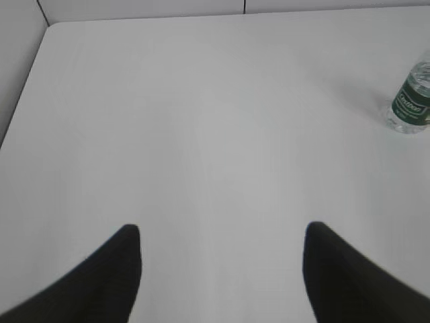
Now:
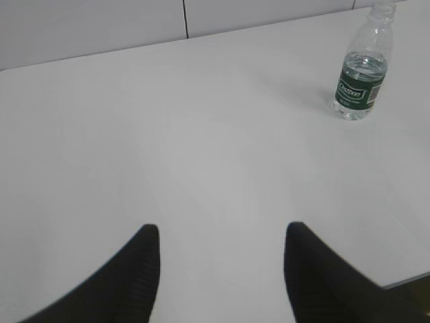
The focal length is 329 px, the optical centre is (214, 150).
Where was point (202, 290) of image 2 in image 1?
[221, 283]
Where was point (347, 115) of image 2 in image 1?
[400, 127]
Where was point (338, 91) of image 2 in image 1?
[397, 102]
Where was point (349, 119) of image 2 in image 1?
[400, 132]
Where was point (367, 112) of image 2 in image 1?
[422, 128]
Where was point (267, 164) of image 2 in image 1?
[305, 166]
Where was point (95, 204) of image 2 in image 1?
[130, 177]
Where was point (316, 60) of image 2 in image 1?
[377, 59]
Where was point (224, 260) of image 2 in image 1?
[246, 257]
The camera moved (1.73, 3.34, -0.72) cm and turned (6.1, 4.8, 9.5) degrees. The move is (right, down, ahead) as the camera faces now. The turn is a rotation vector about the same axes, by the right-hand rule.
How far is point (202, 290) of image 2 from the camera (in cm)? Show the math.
In image 1: (221, 283)
Lens distortion: small
Corrected for the turn = (221, 283) rotated by (-6.1, -4.8, -9.5) degrees = (219, 325)
Parallax in y = 325 - 290 = 35 px
Pixels from centre = 325 - 150 = 175 px
Depth = (focal length × move down - pixels from centre × move ahead) / parallax = (329 × 3.34 - 175 × (-0.72)) / 35 = (1098.86 - (-126)) / 35 = 1224.86 / 35 = 35.0 cm
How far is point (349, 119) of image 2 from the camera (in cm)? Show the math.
In image 1: (400, 132)
Lens distortion: small
Corrected for the turn = (400, 132) rotated by (-6.1, -4.8, -9.5) degrees = (362, 140)
Parallax in y = 140 - 119 = 21 px
Pixels from centre = 140 - 150 = -10 px
Depth = (focal length × move down - pixels from centre × move ahead) / parallax = (329 × 3.34 - (-10) × (-0.72)) / 21 = (1098.86 - 7.2) / 21 = 1091.66 / 21 = 52.0 cm
